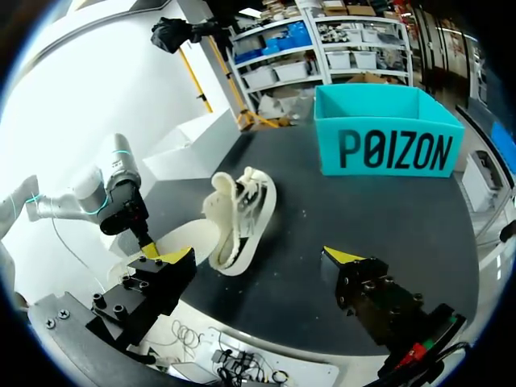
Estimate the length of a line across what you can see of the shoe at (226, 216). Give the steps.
True size ≈ 13.4 cm
Edges: (203, 208), (264, 230)
Apparent size = √((264 - 203)² + (230 - 208)²) = 65 px
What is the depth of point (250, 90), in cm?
219.2
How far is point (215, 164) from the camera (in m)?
0.606
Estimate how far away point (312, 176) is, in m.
0.423
